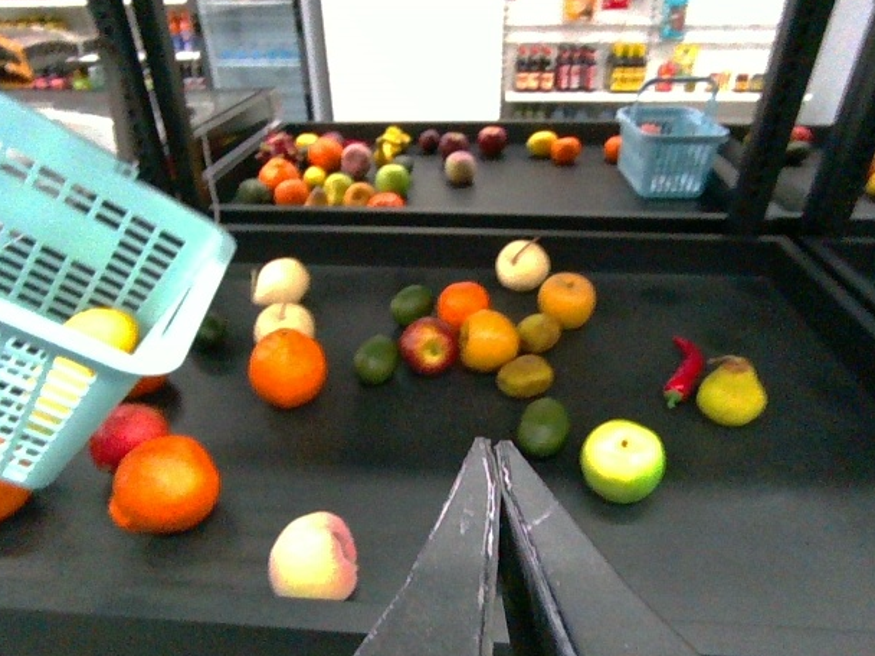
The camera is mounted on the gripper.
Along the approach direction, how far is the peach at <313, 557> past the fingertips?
0.245 metres.

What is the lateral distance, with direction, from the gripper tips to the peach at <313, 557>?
Left 0.117 metres.

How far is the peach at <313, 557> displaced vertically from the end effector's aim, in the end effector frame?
Down 0.334 metres.

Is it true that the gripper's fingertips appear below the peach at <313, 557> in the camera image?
No.

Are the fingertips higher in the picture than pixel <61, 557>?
Yes.

